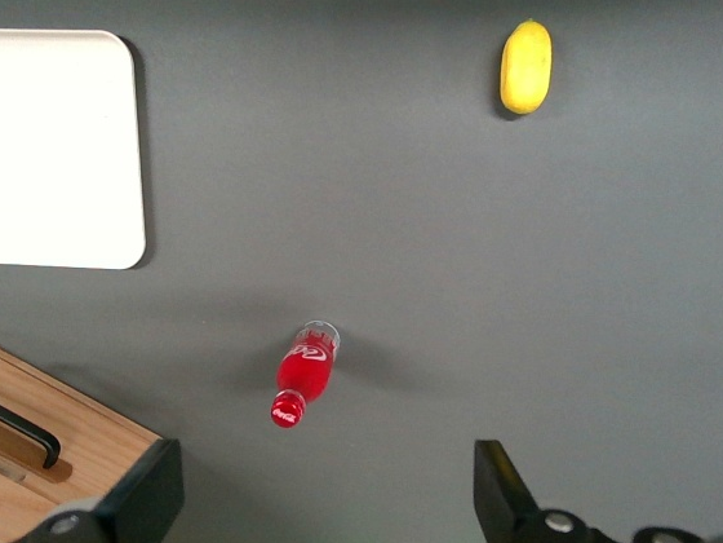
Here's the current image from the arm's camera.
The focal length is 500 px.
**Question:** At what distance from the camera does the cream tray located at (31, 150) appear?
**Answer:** Roughly 58.3cm.

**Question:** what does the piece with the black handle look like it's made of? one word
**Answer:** wood

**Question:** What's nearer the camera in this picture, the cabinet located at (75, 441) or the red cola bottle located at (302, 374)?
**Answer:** It looks like the red cola bottle is nearer.

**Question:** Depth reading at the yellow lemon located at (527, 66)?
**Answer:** Its depth is about 49.3cm.

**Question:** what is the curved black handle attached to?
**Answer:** the light brown drawer or cabinet

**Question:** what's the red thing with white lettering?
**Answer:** a cola bottle

